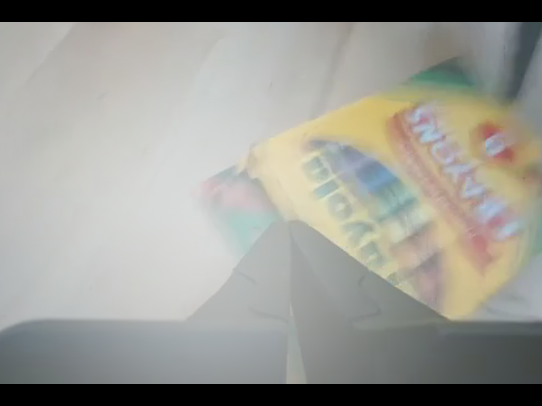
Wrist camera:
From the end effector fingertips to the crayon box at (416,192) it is 1.6in.
